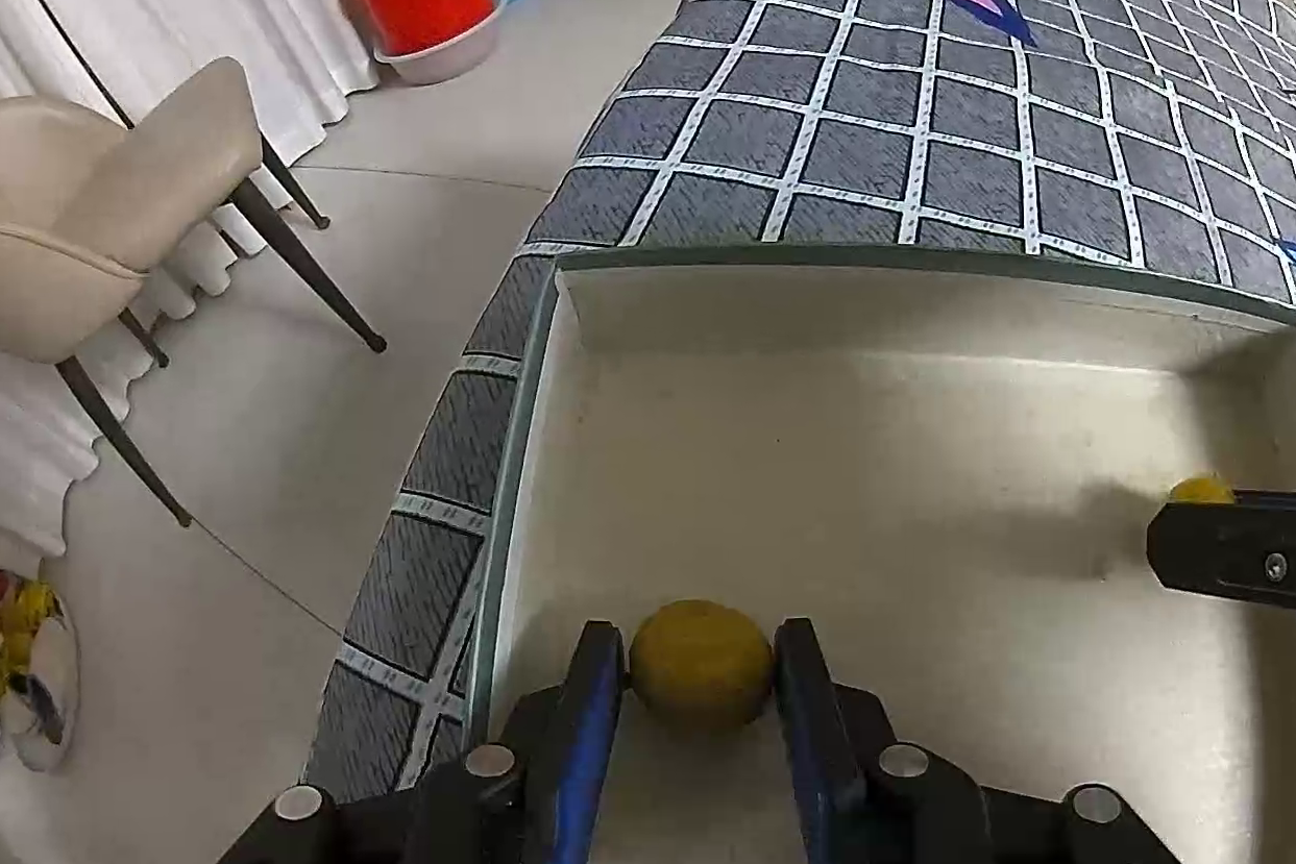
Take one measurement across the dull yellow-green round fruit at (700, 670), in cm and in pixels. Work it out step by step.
Actual size ~ 2.4 cm
Edges: (699, 731), (702, 599)
Apparent size = sqrt((702 - 699)**2 + (731 - 599)**2) = 132 px
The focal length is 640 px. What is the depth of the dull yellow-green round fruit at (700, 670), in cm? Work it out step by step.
Distance from the camera = focal length * actual size / apparent size = 640 * 2.4 / 132 = 11.6 cm
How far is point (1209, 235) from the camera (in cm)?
16.8
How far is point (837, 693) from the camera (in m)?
0.096
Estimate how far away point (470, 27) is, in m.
1.122
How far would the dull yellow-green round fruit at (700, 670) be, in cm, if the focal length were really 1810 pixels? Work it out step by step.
Distance from the camera = focal length * actual size / apparent size = 1810 * 2.4 / 132 = 32.9 cm
